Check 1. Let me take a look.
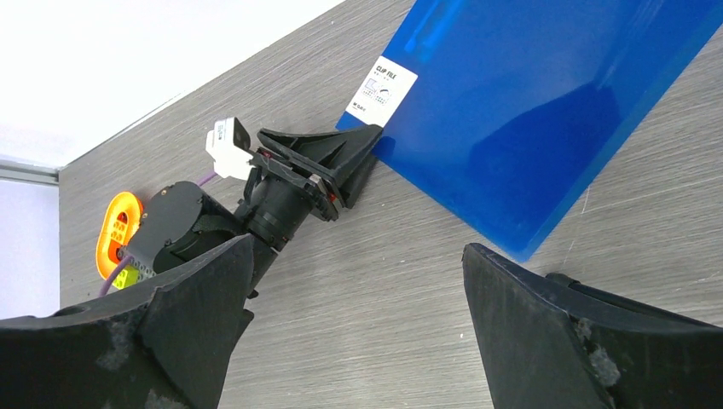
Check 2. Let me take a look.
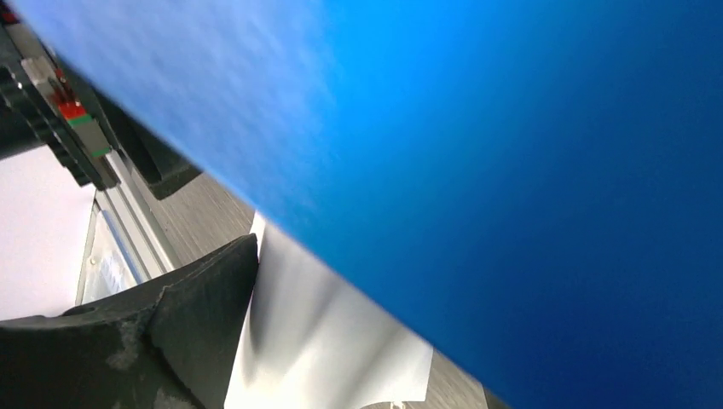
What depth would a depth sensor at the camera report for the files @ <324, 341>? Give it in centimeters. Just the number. 17.5
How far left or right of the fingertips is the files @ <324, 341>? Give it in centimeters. left 1.6
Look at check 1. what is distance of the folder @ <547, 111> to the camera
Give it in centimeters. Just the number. 33.5
